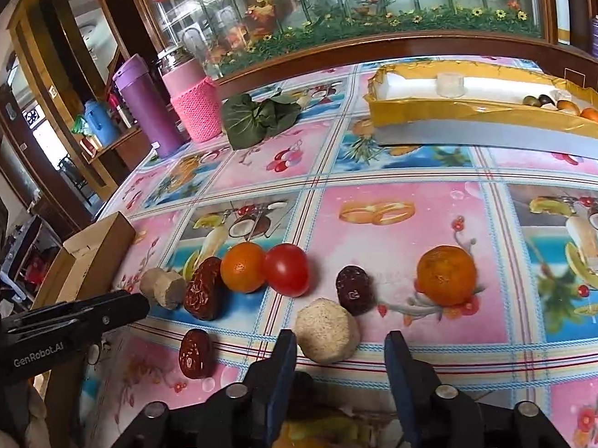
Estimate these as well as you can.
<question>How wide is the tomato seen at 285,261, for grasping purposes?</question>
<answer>about 0.027 metres</answer>
